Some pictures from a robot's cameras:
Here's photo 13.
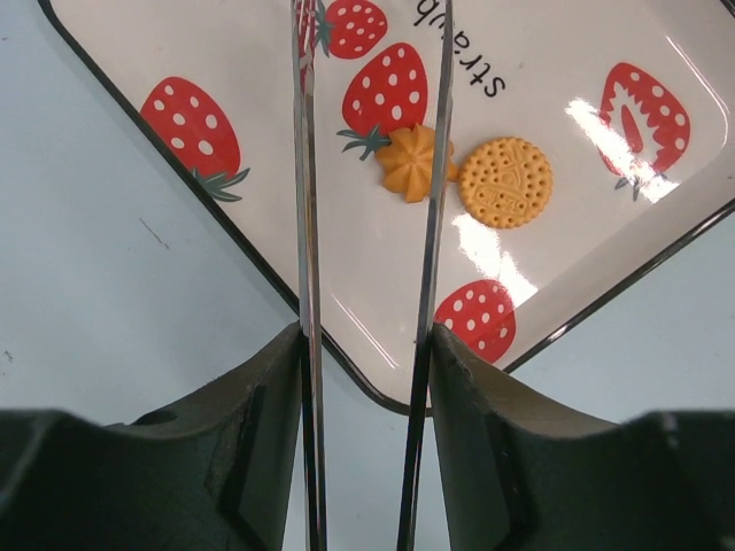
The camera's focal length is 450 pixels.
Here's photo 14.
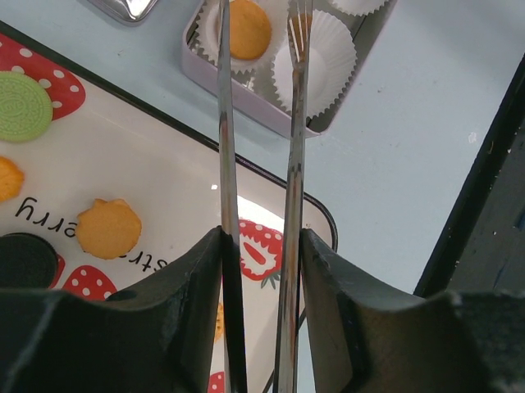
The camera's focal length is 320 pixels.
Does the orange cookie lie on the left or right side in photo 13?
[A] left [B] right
B

